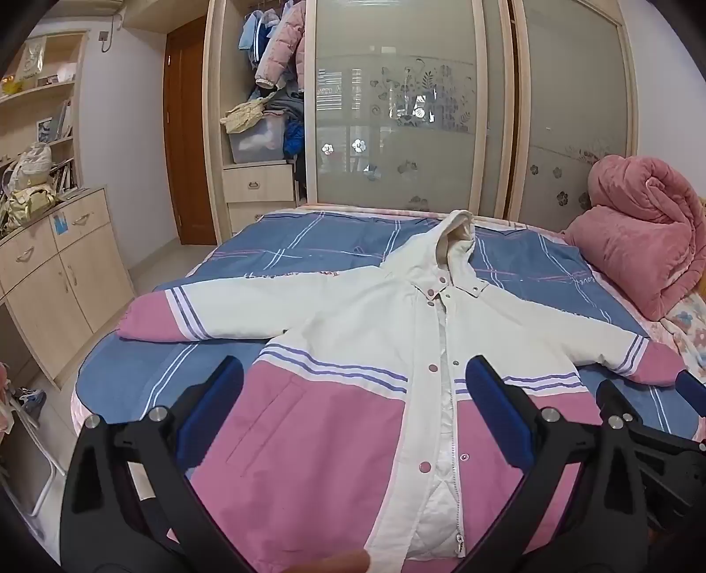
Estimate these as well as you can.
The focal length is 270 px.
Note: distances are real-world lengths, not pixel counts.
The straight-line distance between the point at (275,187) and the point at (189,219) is 50.5 inches.
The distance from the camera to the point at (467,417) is 12.5 inches.
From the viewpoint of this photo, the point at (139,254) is 67.6 inches away.
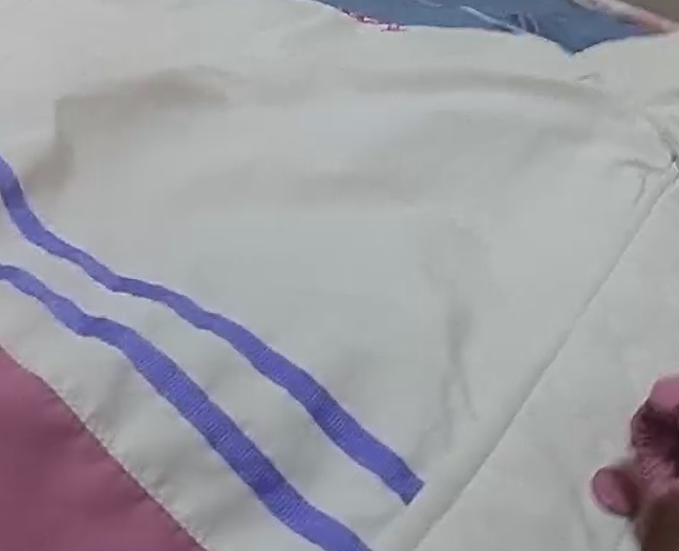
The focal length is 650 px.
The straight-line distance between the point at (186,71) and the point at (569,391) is 7.3 inches.
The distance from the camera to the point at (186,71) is 9.7 inches.
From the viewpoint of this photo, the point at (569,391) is 6.9 inches away.
